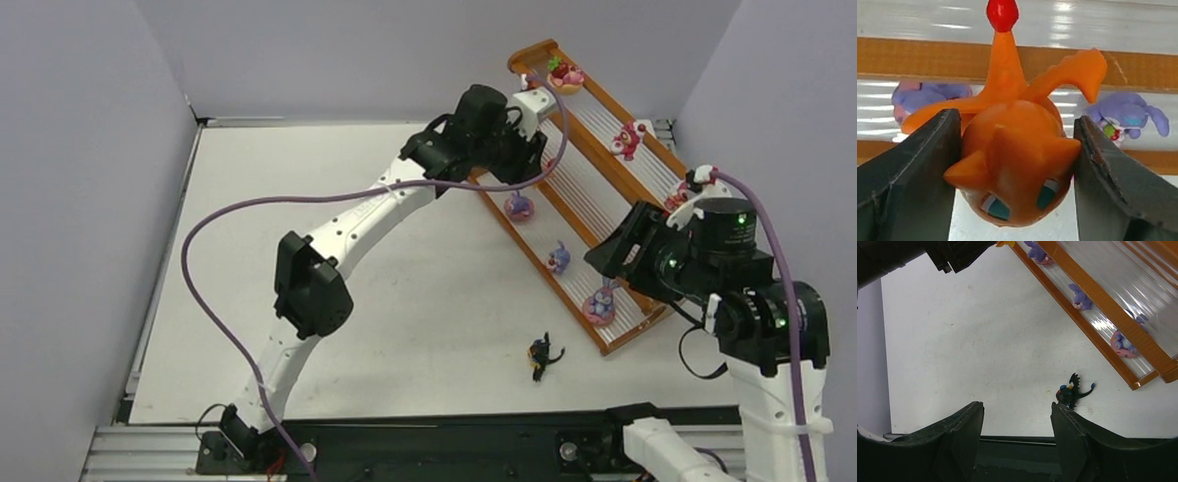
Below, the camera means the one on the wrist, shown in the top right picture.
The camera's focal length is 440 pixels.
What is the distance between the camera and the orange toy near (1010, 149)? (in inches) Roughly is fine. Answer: 5 inches
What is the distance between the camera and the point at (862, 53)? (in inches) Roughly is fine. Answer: 9 inches
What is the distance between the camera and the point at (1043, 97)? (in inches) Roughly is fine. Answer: 6 inches
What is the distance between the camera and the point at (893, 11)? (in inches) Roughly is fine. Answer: 15 inches
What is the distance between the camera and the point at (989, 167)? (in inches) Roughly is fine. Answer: 5 inches
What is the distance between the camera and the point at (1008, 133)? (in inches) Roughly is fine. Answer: 5 inches
